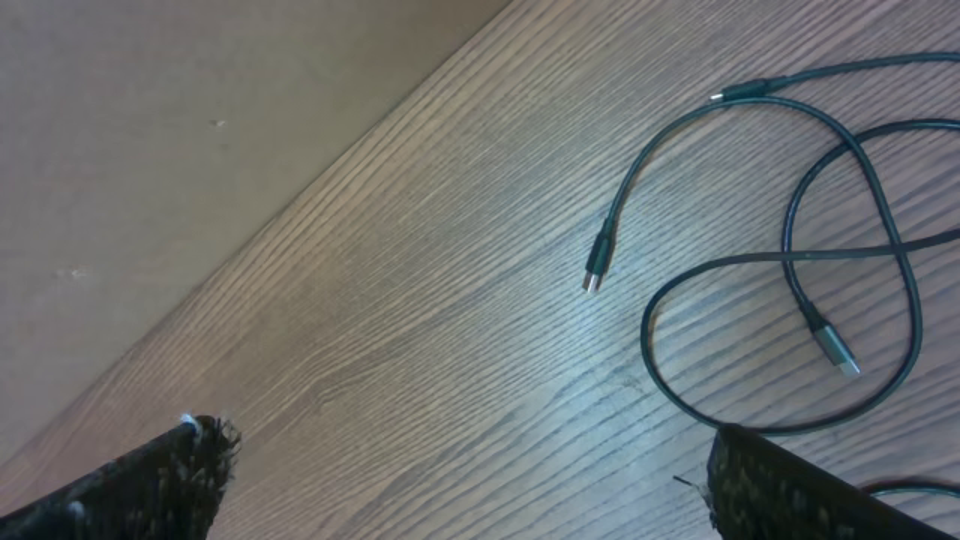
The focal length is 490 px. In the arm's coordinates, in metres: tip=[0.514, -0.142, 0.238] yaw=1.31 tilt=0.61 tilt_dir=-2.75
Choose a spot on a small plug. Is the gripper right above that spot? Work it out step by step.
Small plug: pixel (828, 338)
Where the gripper would land: (622, 336)
Offset right in the picture: about 0.113 m
Offset up in the picture: about 0.004 m
Picture right, in the arm's axes = (cos(yaw), sin(yaw)) = (cos(1.31), sin(1.31)) = (0.258, 0.966)
Picture up, in the arm's axes = (-sin(yaw), cos(yaw)) = (-0.966, 0.258)
Move = offset right * picture right + offset up * picture up = 0.113 * (0.258, 0.966) + 0.004 * (-0.966, 0.258) = (0.025, 0.110) m
Target = tip + move = (0.514, -0.142) + (0.025, 0.110) = (0.539, -0.032) m
Length of the move = sqrt(0.025^2 + 0.110^2) = 0.113 m
Lined up (within 0.02 m)? 0.113 >= 0.02, so no
